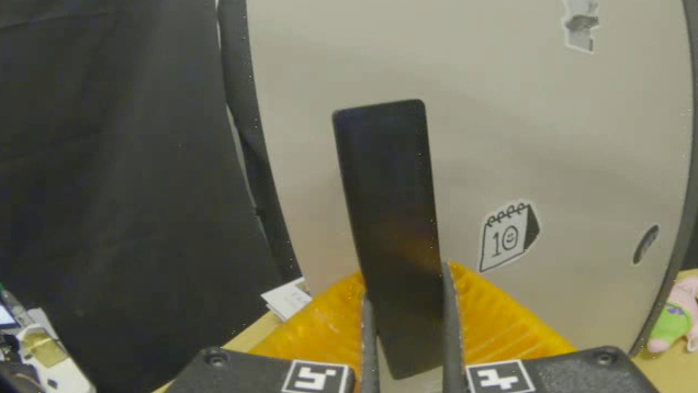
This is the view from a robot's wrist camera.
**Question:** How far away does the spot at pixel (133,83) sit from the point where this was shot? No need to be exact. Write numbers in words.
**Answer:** Seventy-seven centimetres

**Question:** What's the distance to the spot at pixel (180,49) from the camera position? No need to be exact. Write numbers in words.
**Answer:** Eighty-three centimetres

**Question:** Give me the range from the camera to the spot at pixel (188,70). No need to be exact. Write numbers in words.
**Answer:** Eighty-six centimetres

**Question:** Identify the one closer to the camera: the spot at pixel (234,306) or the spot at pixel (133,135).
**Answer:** The spot at pixel (133,135)

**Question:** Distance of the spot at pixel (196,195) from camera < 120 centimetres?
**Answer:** Yes

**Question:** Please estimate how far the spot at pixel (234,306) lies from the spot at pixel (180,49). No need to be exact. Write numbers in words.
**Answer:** Eighty-six centimetres

